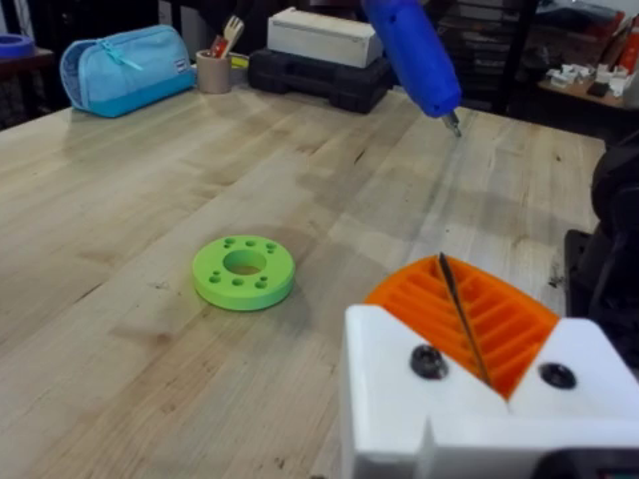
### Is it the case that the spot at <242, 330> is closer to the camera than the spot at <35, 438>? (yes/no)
no

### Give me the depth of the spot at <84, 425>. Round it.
about 31 cm

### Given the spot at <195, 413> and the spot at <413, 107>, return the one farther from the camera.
the spot at <413, 107>

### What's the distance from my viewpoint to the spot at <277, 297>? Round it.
about 41 cm

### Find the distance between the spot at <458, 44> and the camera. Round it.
about 173 cm

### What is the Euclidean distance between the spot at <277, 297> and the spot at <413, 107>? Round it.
about 60 cm

